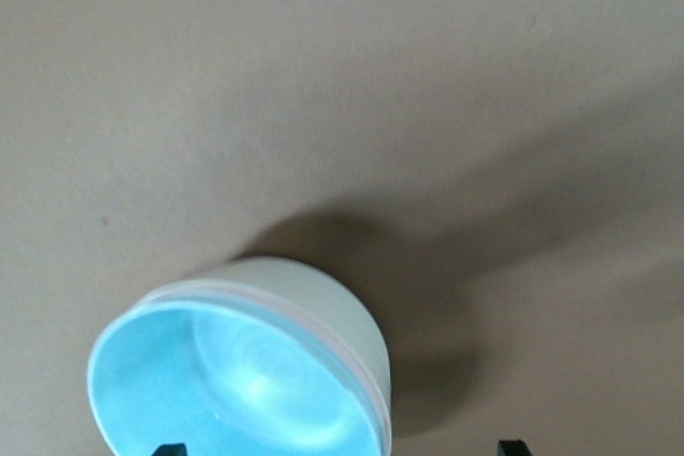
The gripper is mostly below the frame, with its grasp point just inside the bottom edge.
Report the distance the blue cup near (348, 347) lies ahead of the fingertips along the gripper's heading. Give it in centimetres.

2.2

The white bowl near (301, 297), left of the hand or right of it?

left

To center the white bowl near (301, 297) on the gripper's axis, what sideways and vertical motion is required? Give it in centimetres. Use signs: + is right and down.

-1.6, -4.4

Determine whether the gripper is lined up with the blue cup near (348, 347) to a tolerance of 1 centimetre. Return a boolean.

false

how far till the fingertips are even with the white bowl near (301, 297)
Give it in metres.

0.028

